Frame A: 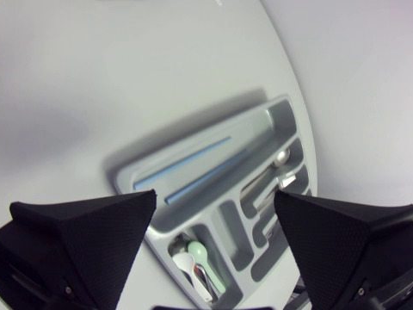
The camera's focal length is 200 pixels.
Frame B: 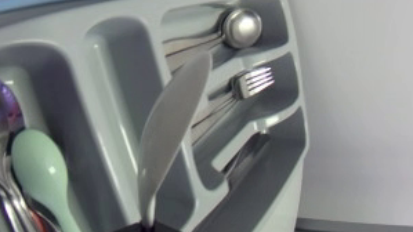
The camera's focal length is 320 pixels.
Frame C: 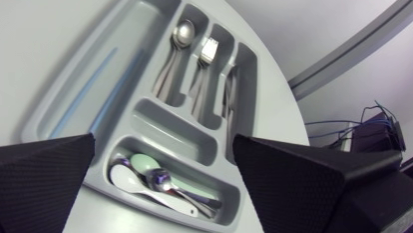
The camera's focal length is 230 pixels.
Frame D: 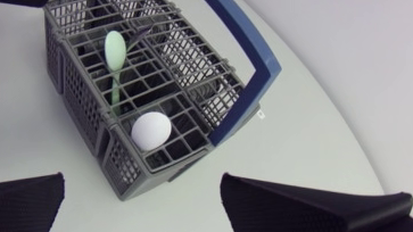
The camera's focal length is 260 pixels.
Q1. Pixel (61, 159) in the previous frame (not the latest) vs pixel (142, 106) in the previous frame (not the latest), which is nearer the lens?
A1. Pixel (61, 159) in the previous frame (not the latest)

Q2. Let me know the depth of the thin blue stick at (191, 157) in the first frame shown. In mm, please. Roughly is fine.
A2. 265 mm

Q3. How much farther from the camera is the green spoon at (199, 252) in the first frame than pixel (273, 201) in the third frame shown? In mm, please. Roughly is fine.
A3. 166 mm

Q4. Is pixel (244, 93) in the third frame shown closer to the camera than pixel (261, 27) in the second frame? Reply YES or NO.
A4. NO

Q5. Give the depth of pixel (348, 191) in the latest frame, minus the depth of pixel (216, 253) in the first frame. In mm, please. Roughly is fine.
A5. 232 mm

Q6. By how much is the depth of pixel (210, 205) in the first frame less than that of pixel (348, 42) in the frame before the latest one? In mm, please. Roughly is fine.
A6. 298 mm

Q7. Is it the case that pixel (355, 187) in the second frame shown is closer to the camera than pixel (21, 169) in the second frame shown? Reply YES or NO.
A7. NO

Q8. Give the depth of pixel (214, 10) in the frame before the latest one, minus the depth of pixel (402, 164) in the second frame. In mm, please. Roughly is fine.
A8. -87 mm

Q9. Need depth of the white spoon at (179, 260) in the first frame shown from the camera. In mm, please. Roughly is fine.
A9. 223 mm

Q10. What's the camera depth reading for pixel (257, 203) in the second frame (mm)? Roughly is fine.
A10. 289 mm

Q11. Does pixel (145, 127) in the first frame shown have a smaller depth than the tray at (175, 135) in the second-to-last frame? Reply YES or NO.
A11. YES

